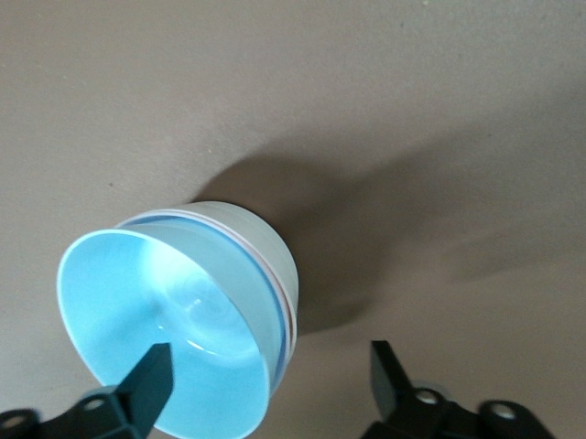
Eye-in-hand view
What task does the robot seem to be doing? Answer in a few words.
Stacking or unstacking cups

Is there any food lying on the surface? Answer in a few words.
No, there is no food.

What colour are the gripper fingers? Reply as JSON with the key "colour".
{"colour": "black"}

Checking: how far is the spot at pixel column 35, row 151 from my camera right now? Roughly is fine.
23 centimeters

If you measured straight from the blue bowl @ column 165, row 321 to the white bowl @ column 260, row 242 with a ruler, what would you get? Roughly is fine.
9 centimeters

